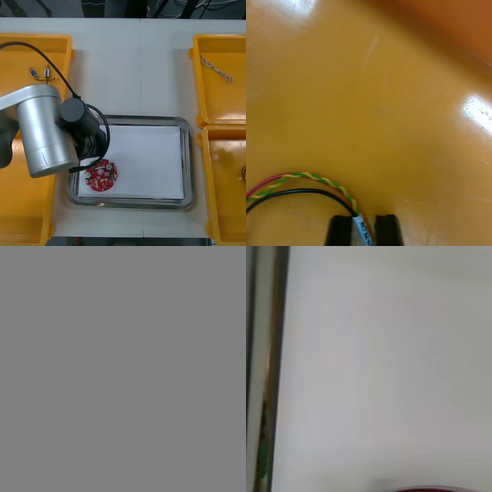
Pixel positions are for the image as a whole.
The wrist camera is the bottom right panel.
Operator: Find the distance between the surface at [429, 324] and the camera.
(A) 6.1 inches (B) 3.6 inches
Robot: A
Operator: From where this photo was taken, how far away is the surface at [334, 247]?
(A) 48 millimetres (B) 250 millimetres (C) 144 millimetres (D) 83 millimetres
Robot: C
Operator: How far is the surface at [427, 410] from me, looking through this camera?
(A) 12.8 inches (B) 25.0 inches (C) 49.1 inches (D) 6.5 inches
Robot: D
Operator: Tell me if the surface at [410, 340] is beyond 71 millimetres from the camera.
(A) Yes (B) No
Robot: A
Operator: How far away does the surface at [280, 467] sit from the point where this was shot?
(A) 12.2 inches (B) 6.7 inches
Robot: B
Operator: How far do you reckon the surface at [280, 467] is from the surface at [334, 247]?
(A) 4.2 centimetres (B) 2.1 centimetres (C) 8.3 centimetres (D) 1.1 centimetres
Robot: C
